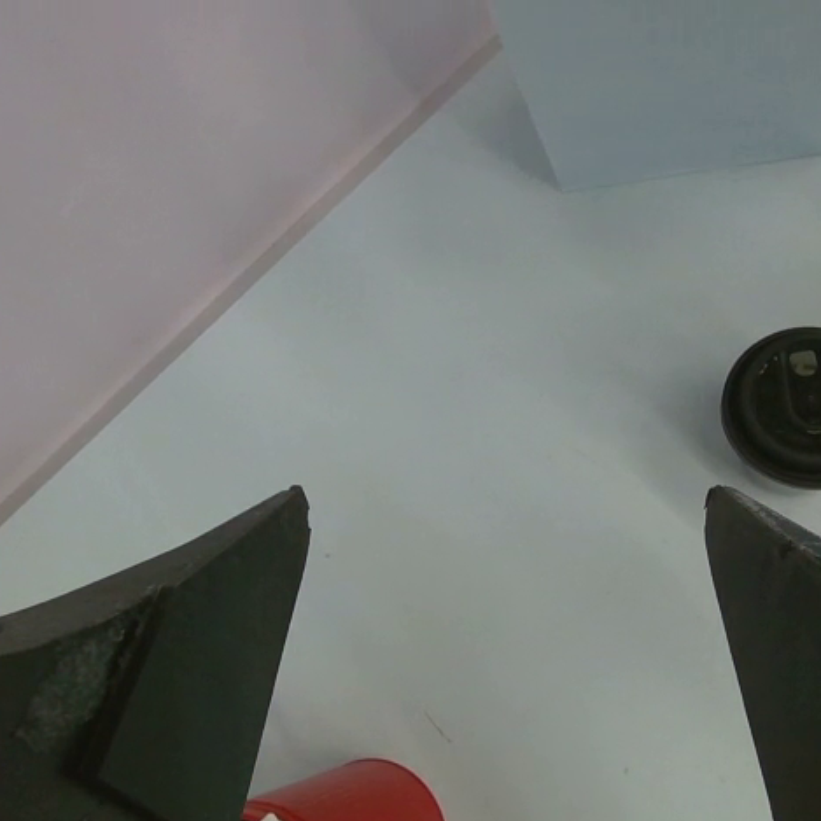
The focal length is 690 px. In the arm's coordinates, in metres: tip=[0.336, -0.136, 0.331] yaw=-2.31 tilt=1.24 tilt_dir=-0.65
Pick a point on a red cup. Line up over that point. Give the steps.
Red cup: at (363, 800)
Where the gripper would land: (640, 617)
Offset right in the picture: about -0.153 m
Offset up in the picture: about -0.101 m
Picture right, in the arm's axes = (cos(yaw), sin(yaw)) = (cos(-2.31), sin(-2.31)) = (-0.674, -0.739)
Picture up, in the arm's axes = (-sin(yaw), cos(yaw)) = (0.739, -0.674)
Move = offset right * picture right + offset up * picture up = -0.153 * (-0.674, -0.739) + (-0.101) * (0.739, -0.674) = (0.028, 0.181) m
Target = tip + move = (0.336, -0.136) + (0.028, 0.181) = (0.364, 0.045) m
Length of the move = sqrt(0.028^2 + 0.181^2) = 0.183 m
Lined up before the move (within 0.02 m)? 0.183 >= 0.02, so no
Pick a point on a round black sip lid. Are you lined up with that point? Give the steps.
Round black sip lid: at (811, 410)
Where the gripper would land: (640, 617)
Offset right in the picture: about 0.103 m
Offset up in the picture: about 0.093 m
Picture right, in the arm's axes = (cos(yaw), sin(yaw)) = (cos(-2.31), sin(-2.31)) = (-0.674, -0.739)
Picture up, in the arm's axes = (-sin(yaw), cos(yaw)) = (0.739, -0.674)
Move = offset right * picture right + offset up * picture up = 0.103 * (-0.674, -0.739) + 0.093 * (0.739, -0.674) = (-0.001, -0.139) m
Target = tip + move = (0.336, -0.136) + (-0.001, -0.139) = (0.335, -0.275) m
Length of the move = sqrt((-0.001)^2 + (-0.139)^2) = 0.139 m
Lined up (within 0.02 m)? 0.139 >= 0.02, so no
